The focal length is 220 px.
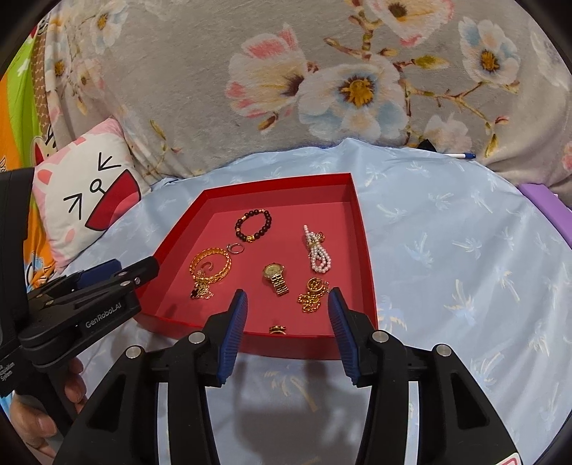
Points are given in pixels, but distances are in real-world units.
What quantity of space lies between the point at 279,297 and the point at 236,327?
13.3 cm

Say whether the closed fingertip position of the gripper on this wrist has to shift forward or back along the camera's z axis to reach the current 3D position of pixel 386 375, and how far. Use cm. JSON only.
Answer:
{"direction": "back", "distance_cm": 7.4}

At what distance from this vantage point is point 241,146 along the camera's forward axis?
48.3cm

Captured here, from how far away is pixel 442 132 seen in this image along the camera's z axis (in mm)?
346

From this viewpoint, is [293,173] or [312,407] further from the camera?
[293,173]

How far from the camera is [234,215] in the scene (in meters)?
0.357

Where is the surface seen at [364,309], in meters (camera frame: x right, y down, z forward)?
(0.071, 0.064, 0.190)

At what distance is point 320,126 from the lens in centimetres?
41.6

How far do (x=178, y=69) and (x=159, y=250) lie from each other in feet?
1.282

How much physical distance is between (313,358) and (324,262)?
106 millimetres

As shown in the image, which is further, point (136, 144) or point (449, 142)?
point (136, 144)

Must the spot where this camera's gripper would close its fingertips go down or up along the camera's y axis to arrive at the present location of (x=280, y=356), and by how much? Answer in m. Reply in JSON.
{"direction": "down", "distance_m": 0.059}

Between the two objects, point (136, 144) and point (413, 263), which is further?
point (136, 144)

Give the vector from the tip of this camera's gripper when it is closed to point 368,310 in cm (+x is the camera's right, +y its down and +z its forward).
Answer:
(6.4, 2.0, 3.5)

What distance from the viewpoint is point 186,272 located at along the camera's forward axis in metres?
0.275

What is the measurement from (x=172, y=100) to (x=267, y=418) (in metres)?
0.583

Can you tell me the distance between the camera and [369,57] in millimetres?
273

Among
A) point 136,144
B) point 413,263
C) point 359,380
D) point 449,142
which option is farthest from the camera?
point 136,144

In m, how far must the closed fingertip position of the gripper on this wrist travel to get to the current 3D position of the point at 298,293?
0.095

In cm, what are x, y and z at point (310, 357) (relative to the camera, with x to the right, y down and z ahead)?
(1.9, 9.5, 16.1)

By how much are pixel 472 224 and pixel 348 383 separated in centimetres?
27.3

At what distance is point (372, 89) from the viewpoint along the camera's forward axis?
326mm

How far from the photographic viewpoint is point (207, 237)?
1.069 feet

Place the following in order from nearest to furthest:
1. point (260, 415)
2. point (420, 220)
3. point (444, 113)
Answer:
point (260, 415) → point (420, 220) → point (444, 113)

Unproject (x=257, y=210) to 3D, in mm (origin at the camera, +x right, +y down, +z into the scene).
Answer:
(-47, -47, 346)

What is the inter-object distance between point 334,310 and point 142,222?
18.00 inches

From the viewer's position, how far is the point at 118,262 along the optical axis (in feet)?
0.589
